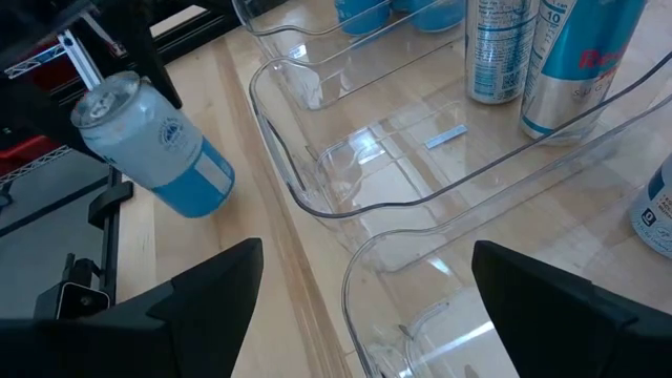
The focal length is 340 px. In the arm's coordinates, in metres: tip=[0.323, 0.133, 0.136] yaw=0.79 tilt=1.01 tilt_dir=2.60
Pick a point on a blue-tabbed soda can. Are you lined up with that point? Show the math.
Blue-tabbed soda can: pixel (584, 30)
Spot straight below the gripper: (433, 338)
Gap right in the image ≈ 0.120 m
Gap up in the image ≈ 0.139 m
Image right, in the arm's axes = (cos(yaw), sin(yaw)) = (cos(0.79), sin(0.79)) = (0.704, 0.710)
Image up, in the arm's axes = (-sin(yaw), cos(yaw)) = (-0.710, 0.704)
Move = gap right × image right + gap up × image up = 0.120 × (0.704, 0.710) + 0.139 × (-0.710, 0.704) = (-0.014, 0.183) m
Target = tip + move = (0.323, 0.133) + (-0.014, 0.183) = (0.309, 0.316) m
Distance to move = √((-0.014)² + 0.183²) = 0.184 m
Lined up (within 0.02 m)? 0.184 ≥ 0.02, so no
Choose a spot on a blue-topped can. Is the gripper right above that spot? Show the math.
Blue-topped can: pixel (137, 131)
Spot straight below the gripper: (433, 338)
Gap right in the image ≈ -0.167 m
Gap up in the image ≈ 0.122 m
Image right, in the arm's axes = (cos(yaw), sin(yaw)) = (cos(0.79), sin(0.79)) = (0.704, 0.710)
Image up, in the arm's axes = (-sin(yaw), cos(yaw)) = (-0.710, 0.704)
Move = gap right × image right + gap up × image up = -0.167 × (0.704, 0.710) + 0.122 × (-0.710, 0.704) = (-0.204, -0.033) m
Target = tip + move = (0.323, 0.133) + (-0.204, -0.033) = (0.119, 0.100) m
Distance to move = √((-0.204)² + (-0.033)²) = 0.207 m
Lined up (within 0.02 m)? 0.207 ≥ 0.02, so no
